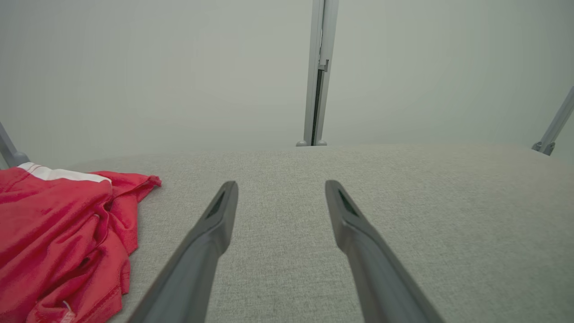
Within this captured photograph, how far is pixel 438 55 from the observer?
685 millimetres

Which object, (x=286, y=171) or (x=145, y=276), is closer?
(x=145, y=276)

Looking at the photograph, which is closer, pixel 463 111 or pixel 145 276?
pixel 145 276

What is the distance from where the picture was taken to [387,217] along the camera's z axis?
10.48 inches

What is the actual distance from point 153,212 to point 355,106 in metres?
0.678

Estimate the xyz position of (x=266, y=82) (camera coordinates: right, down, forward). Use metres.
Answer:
(-0.065, -0.270, 0.673)

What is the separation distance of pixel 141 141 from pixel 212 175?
1.753 feet

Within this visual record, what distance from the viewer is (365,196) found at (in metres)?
0.300

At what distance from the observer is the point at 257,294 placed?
0.609 feet

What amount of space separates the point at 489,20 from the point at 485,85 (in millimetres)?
213

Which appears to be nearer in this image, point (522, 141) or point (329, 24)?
point (329, 24)

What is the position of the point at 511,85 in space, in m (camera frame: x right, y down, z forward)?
(0.811, -0.306, 0.758)

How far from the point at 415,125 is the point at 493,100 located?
0.300m

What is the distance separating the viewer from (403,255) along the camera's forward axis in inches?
8.61

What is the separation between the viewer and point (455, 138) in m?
0.849

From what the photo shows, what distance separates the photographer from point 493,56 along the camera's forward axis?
69.9 centimetres

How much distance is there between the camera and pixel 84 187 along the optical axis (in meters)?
0.230
